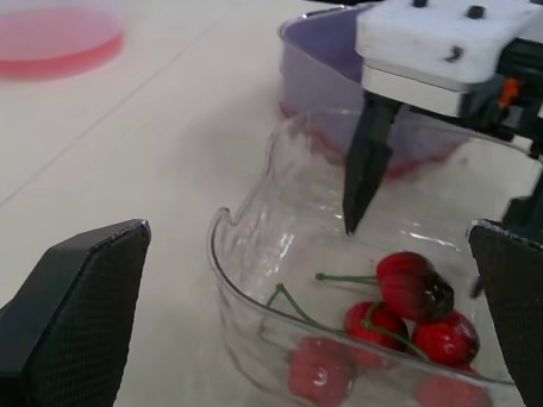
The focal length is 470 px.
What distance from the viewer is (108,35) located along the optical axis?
19.23 inches

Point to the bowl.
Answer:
(241, 273)

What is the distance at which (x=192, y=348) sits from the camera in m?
0.230

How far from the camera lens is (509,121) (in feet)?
0.603

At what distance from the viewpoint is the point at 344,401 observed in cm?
20.5

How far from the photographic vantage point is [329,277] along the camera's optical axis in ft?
0.879

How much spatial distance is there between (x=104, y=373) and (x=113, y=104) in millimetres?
386

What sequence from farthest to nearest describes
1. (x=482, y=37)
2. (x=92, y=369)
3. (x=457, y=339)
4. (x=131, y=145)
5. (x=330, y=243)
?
(x=131, y=145)
(x=330, y=243)
(x=457, y=339)
(x=482, y=37)
(x=92, y=369)

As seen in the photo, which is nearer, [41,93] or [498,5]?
[498,5]

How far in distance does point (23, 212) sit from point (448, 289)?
26.3 cm

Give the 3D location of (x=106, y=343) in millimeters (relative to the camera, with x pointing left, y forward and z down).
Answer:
(26, 74, 22)

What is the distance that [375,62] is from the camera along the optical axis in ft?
0.495

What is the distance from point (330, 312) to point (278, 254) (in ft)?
0.161

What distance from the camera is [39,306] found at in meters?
0.062

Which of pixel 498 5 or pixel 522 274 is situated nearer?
pixel 522 274

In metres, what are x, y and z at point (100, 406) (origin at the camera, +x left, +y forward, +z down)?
(0.027, 0.072, 0.032)

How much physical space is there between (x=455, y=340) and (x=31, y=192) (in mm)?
281

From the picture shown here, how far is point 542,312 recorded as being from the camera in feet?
0.245
